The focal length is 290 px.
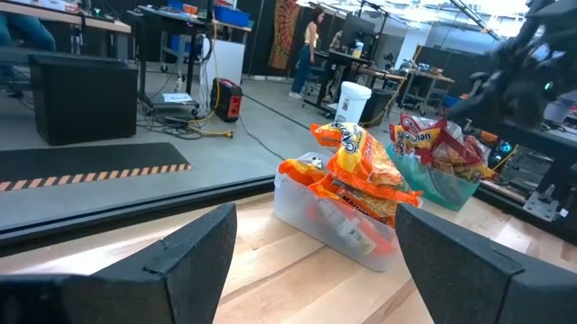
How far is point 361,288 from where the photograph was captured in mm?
320

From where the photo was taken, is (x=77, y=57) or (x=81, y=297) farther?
(x=77, y=57)

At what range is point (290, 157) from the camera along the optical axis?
2736mm

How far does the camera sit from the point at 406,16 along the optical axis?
483.2 cm

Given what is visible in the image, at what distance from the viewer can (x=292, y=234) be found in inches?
14.97

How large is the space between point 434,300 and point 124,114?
2585 mm

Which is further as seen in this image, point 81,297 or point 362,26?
point 362,26

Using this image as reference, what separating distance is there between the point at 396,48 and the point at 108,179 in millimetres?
4729

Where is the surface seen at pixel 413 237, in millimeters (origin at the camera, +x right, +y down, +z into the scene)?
(39, 23, 94)

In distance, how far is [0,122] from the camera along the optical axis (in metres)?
2.093

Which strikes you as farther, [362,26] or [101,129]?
[362,26]

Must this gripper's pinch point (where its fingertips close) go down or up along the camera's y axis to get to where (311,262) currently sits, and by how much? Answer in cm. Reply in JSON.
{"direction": "down", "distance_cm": 9.5}

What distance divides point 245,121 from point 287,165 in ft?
10.159

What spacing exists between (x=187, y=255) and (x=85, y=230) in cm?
30.3

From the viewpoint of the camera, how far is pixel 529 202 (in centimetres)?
63.8

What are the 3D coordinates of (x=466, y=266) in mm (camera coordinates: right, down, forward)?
(43, 25, 70)

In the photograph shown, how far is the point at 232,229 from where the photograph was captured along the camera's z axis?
9.9cm

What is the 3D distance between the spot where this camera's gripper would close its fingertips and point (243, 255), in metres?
0.241

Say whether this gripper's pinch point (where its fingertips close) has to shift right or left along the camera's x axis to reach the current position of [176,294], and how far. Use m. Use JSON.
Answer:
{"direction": "left", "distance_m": 0.035}

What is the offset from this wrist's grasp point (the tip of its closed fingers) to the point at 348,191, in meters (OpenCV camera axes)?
(0.057, 0.012, 0.235)

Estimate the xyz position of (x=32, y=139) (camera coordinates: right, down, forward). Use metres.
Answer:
(-1.769, -0.169, 1.980)

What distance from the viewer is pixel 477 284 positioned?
6.7cm

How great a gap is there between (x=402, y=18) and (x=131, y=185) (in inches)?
193.32

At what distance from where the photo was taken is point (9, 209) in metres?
1.374

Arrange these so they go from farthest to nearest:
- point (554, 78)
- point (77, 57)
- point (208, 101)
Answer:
point (208, 101), point (77, 57), point (554, 78)

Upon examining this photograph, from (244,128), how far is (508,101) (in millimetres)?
2905

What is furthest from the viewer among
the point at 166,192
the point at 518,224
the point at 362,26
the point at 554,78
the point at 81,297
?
the point at 362,26
